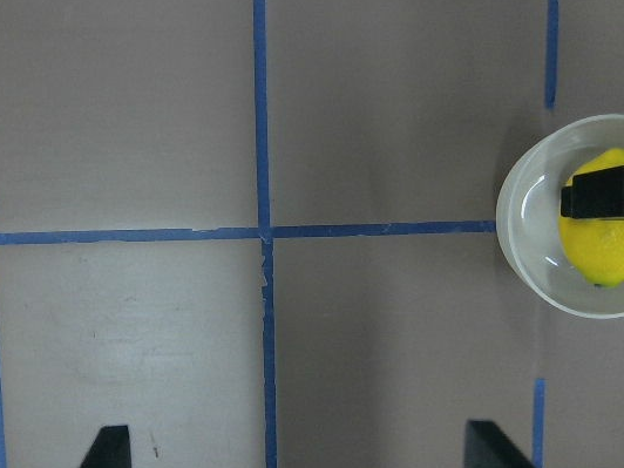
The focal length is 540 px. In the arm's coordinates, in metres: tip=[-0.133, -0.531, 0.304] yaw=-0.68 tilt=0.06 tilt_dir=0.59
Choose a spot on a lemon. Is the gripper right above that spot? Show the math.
Lemon: at (591, 242)
Spot straight below the gripper: (263, 284)
Offset right in the image ≈ 0.243 m
Offset up in the image ≈ 0.036 m
Image right, in the arm's axes = (cos(yaw), sin(yaw)) = (cos(-0.68), sin(-0.68)) = (0.778, -0.629)
Image up, in the arm's axes = (-sin(yaw), cos(yaw)) = (0.629, 0.778)
Move = offset right * image right + offset up * image up = 0.243 * (0.778, -0.629) + 0.036 * (0.629, 0.778) = (0.212, -0.125) m
Target = tip + move = (-0.133, -0.531) + (0.212, -0.125) = (0.079, -0.656) m
Distance to move = sqrt(0.212^2 + (-0.125)^2) = 0.246 m
Lined up (within 0.02 m)? 0.246 >= 0.02, so no
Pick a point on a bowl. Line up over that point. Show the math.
Bowl: at (531, 189)
Spot straight below the gripper: (263, 284)
Offset right in the image ≈ 0.231 m
Offset up in the image ≈ 0.077 m
Image right, in the arm's axes = (cos(yaw), sin(yaw)) = (cos(-0.68), sin(-0.68)) = (0.778, -0.629)
Image up, in the arm's axes = (-sin(yaw), cos(yaw)) = (0.629, 0.778)
Move = offset right * image right + offset up * image up = 0.231 * (0.778, -0.629) + 0.077 * (0.629, 0.778) = (0.228, -0.085) m
Target = tip + move = (-0.133, -0.531) + (0.228, -0.085) = (0.095, -0.616) m
Distance to move = sqrt(0.228^2 + (-0.085)^2) = 0.243 m
Lined up before the move (within 0.02 m)? 0.243 >= 0.02, so no
